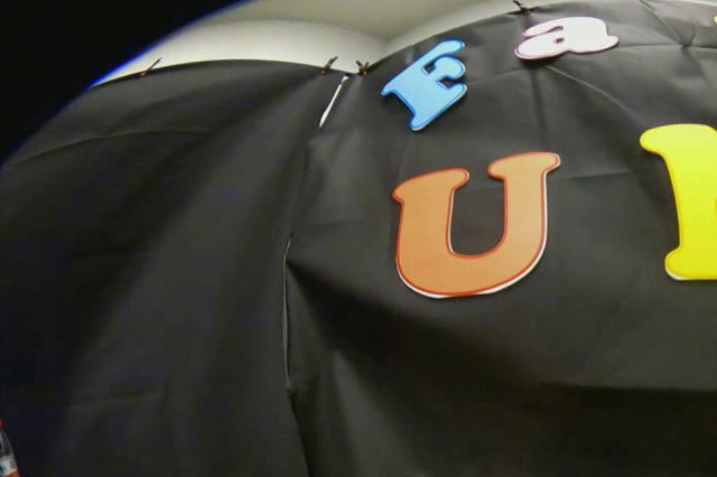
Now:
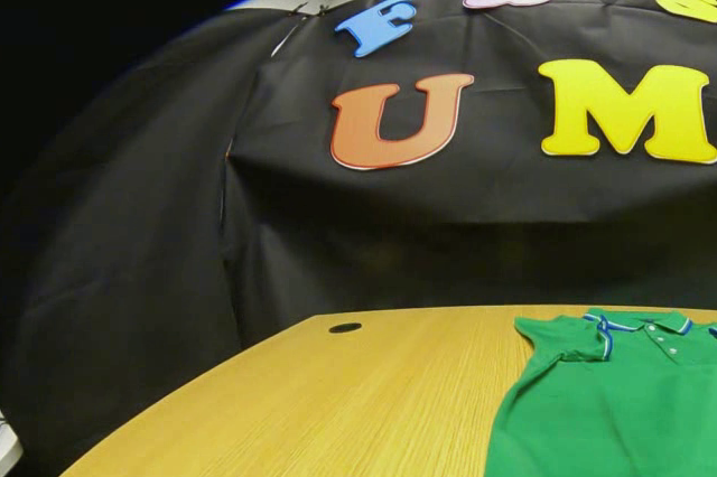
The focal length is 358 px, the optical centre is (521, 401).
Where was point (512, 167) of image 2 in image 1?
[628, 299]
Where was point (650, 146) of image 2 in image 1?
out of view
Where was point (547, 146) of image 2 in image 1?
[673, 264]
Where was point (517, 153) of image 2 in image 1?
[632, 277]
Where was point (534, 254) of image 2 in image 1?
[659, 430]
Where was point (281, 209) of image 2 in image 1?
[353, 337]
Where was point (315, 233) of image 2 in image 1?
[392, 372]
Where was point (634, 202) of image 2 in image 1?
out of view
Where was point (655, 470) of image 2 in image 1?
out of view
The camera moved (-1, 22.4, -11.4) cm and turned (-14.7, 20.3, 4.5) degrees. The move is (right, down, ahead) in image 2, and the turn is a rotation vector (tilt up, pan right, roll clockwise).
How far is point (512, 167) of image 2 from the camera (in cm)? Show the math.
In image 1: (628, 299)
Lens distortion: too large to triangulate
Depth by eye: about 54.5 cm
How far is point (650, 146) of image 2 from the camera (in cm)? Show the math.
In image 1: out of view, so can't triangulate
Depth by eye: about 48.6 cm
